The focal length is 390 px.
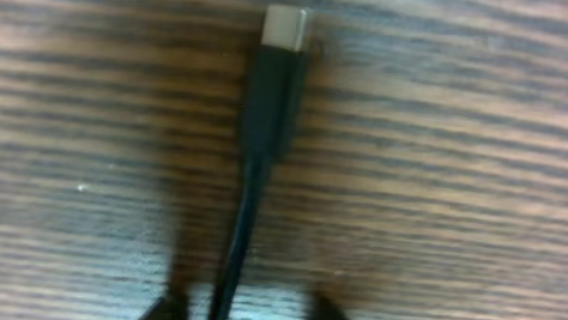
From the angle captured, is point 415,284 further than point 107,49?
Yes

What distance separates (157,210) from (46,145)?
28 mm

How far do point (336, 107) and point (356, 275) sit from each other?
0.041m

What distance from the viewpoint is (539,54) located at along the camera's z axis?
83mm

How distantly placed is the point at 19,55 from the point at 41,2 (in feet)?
0.038

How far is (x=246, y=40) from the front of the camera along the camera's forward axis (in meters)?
0.077

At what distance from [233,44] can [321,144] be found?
0.028 meters

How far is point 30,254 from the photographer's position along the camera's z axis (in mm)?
87

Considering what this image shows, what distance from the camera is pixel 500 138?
3.44 inches

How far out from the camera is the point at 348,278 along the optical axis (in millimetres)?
95

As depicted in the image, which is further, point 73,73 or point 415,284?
point 415,284

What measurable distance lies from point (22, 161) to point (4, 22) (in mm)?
29

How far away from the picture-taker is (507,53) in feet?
0.269

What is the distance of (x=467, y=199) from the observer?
91 millimetres

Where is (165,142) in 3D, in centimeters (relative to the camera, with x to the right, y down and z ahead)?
(-2.5, -0.4, 8.2)

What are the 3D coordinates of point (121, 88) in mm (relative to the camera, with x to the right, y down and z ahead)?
(-33, -15, 78)

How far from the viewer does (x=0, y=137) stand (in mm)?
79

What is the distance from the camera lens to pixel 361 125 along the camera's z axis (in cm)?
8.4

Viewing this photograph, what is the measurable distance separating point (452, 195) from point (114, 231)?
7.8 centimetres

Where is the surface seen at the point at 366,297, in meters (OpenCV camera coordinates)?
(0.020, 0.034, 0.097)
